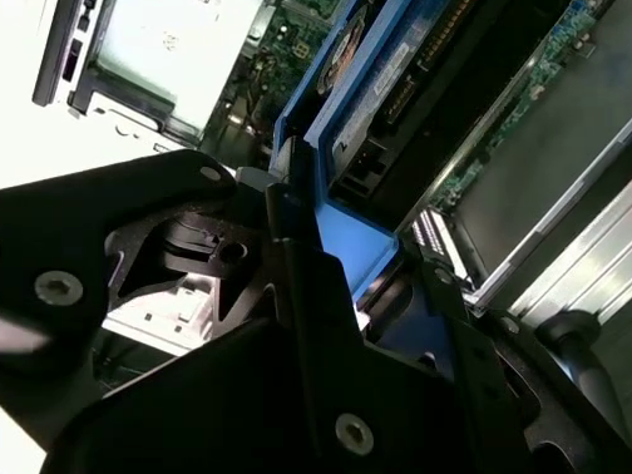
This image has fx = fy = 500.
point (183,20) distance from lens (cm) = 28.3
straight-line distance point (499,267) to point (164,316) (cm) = 40.3
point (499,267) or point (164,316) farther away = point (164,316)
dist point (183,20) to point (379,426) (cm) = 27.5
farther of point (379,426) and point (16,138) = point (16,138)
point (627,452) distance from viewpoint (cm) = 9.8
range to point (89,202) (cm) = 8.3
